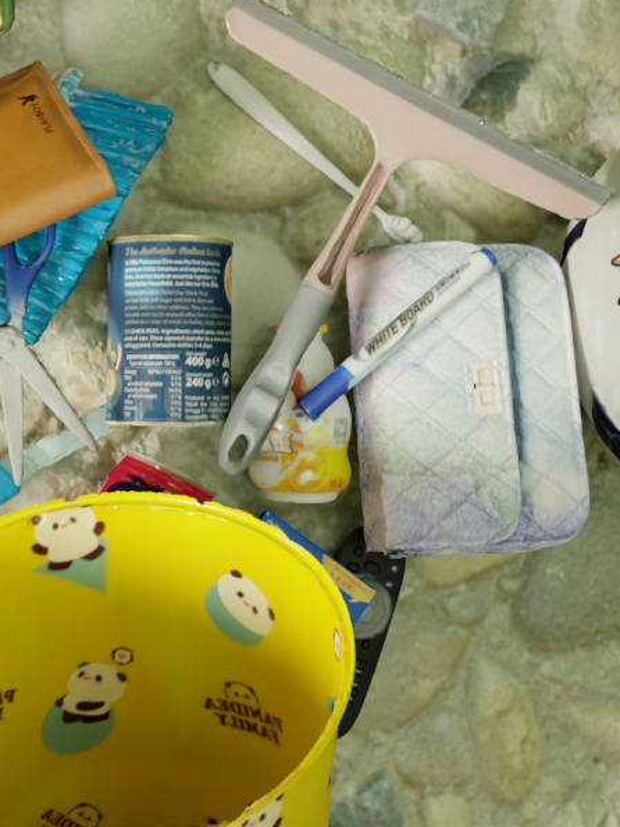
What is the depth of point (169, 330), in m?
0.715
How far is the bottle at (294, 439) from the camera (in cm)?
78.5
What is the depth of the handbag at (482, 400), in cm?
78.4
